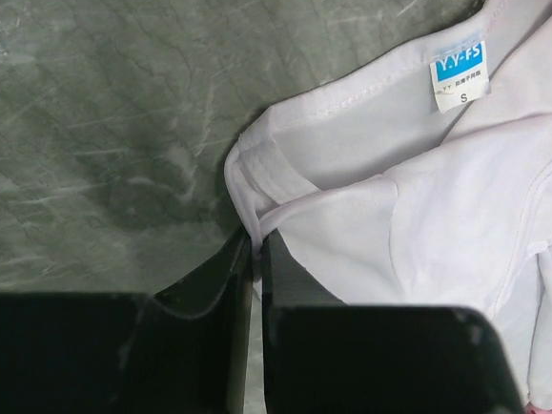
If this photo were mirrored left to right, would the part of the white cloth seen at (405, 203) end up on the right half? no
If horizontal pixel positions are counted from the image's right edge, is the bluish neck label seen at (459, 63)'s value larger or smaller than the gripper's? smaller
